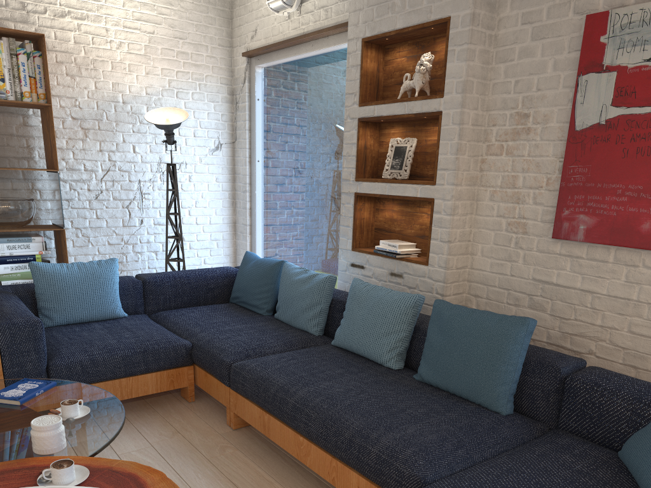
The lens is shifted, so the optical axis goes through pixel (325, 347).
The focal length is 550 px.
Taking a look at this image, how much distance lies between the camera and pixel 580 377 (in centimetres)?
223

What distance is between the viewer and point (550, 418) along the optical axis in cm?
237

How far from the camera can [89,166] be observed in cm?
436

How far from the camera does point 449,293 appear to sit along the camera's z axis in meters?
3.10

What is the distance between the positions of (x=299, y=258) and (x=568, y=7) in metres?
2.64

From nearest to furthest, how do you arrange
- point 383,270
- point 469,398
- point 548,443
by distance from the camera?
point 548,443
point 469,398
point 383,270

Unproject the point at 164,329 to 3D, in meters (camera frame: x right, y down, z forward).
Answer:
(-1.02, -0.11, 3.51)

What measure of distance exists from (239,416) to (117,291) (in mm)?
1331

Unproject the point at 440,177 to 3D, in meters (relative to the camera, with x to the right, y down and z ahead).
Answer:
(0.62, -0.91, 2.97)

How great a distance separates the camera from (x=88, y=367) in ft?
9.73

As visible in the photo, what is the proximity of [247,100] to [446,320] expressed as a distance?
320cm

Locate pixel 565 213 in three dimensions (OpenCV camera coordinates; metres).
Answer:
(1.12, -0.63, 2.59)

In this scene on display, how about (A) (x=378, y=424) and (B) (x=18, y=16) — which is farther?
(B) (x=18, y=16)

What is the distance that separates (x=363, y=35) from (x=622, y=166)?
1.74m

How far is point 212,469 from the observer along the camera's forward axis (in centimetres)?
266

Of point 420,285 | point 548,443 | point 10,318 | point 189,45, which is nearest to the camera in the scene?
point 548,443

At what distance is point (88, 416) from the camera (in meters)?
2.22

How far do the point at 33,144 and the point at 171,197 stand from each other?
3.40ft

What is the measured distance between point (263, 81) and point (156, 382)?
2869mm

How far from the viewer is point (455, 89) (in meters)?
2.81

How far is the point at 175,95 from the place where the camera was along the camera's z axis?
4.61 m

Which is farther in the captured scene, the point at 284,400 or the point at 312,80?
the point at 312,80

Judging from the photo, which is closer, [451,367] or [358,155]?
[451,367]
